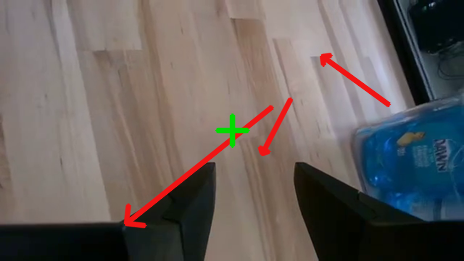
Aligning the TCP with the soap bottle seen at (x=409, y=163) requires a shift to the right.
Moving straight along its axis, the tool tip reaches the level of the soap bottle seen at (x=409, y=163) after 10.0 cm.
